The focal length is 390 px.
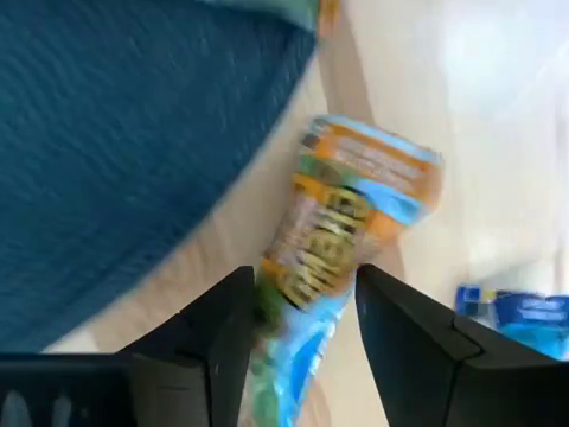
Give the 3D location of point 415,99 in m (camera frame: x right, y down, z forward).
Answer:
(0.041, -0.036, 0.123)

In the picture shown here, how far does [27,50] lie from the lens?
9.2cm

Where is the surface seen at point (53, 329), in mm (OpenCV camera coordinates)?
(-67, 33, 108)

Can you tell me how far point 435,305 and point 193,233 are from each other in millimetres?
68

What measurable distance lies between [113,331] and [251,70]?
0.086m

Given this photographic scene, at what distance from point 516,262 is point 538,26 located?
0.083m

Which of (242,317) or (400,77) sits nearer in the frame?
(242,317)

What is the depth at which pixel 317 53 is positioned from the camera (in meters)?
0.110

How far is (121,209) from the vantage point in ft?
0.346

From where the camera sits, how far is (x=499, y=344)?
6.4 centimetres

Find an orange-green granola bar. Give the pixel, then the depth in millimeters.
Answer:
(347, 231), 98 millimeters

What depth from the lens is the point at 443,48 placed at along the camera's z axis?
121 mm

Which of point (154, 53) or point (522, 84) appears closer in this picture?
point (154, 53)

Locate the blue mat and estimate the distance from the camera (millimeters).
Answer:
(69, 141), 98 millimeters

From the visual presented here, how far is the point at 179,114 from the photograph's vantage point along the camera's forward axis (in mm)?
104

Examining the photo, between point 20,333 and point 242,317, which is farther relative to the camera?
point 20,333

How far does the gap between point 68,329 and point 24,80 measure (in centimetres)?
6.9

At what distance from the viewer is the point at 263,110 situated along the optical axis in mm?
110

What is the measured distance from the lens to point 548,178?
0.473 feet
